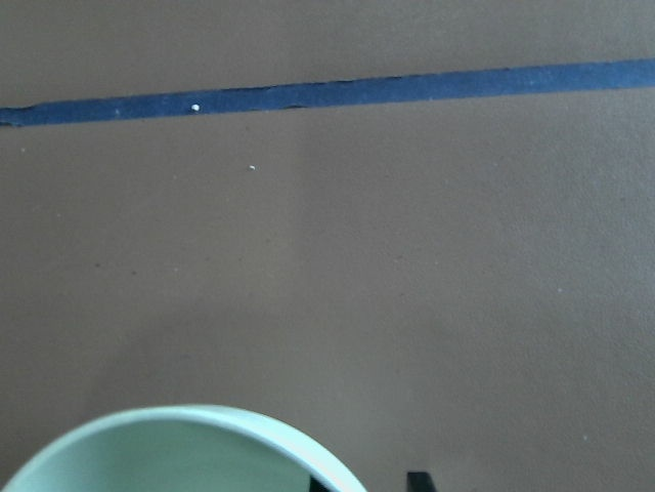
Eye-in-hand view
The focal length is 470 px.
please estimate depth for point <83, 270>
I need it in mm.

about 193 millimetres

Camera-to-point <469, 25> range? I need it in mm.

about 174 millimetres

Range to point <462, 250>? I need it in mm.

about 169 millimetres

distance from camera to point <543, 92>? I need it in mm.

about 168 millimetres

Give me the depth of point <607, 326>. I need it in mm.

about 160 millimetres

